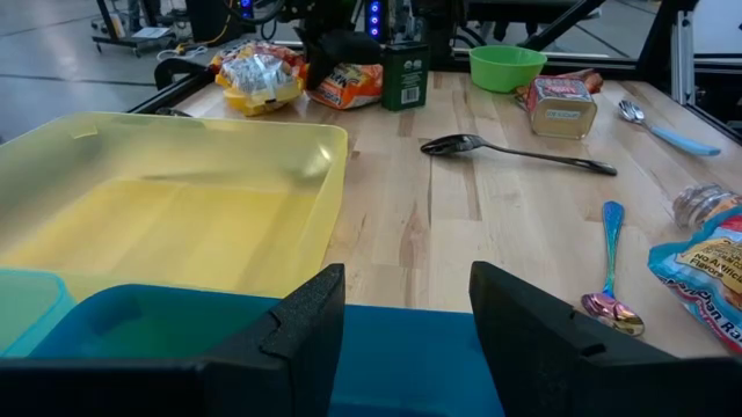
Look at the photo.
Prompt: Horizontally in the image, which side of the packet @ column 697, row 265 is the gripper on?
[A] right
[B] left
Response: B

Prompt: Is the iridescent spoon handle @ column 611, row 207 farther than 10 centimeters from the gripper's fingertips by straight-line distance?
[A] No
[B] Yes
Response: B

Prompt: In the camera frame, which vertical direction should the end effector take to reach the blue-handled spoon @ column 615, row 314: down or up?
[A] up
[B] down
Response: B

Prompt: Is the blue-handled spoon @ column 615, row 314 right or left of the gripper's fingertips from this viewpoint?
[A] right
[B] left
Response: A

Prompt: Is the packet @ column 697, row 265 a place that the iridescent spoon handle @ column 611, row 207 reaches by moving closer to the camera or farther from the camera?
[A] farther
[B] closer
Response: B

